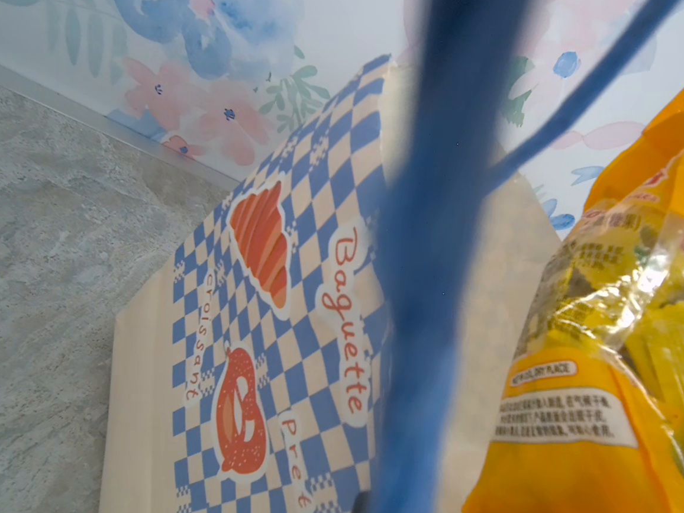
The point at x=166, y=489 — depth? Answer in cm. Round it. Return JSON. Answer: {"value_cm": 20}
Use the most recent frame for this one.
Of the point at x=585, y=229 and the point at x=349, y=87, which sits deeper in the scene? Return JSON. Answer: {"value": "point at x=349, y=87"}
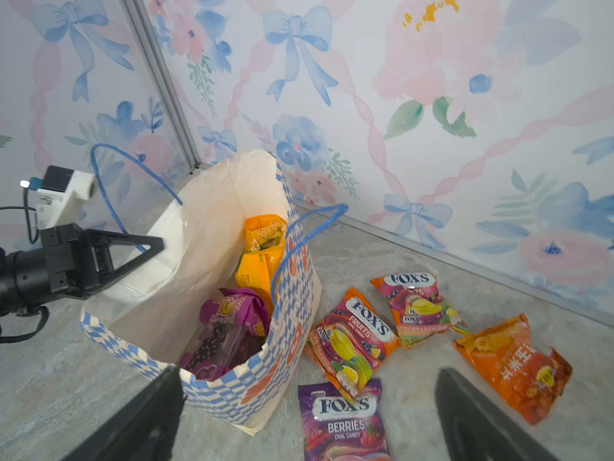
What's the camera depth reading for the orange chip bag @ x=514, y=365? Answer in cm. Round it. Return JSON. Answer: {"value_cm": 41}
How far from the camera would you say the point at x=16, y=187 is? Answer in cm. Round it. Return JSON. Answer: {"value_cm": 54}
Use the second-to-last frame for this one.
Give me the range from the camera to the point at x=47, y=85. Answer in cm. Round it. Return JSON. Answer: {"value_cm": 42}
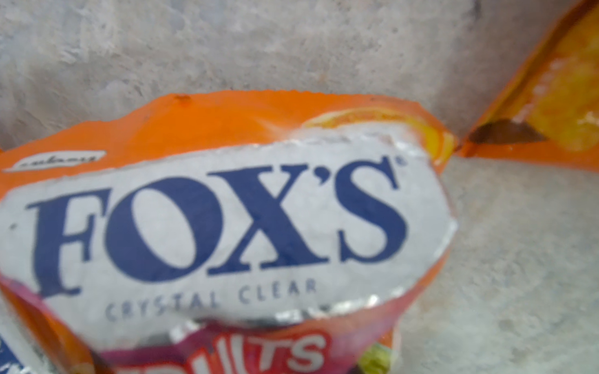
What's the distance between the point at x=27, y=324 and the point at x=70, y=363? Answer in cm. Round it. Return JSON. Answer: {"value_cm": 2}
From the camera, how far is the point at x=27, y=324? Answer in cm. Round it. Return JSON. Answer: {"value_cm": 7}
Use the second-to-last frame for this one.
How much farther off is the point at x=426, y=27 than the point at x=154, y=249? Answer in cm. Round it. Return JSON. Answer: {"value_cm": 5}
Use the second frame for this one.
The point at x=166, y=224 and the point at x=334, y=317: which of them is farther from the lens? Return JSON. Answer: {"value": "point at x=334, y=317"}
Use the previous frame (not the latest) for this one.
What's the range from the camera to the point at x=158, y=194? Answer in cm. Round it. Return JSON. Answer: {"value_cm": 84}
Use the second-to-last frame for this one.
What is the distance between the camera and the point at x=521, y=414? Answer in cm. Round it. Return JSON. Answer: {"value_cm": 38}
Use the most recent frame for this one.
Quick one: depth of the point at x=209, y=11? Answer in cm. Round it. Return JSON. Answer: {"value_cm": 9}
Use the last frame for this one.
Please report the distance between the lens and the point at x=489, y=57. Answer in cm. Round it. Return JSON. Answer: {"value_cm": 10}
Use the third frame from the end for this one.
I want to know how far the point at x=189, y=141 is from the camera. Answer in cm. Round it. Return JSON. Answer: {"value_cm": 48}
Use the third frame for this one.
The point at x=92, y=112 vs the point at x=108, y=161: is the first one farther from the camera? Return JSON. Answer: {"value": true}
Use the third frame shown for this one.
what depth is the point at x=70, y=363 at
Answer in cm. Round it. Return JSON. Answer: {"value_cm": 8}
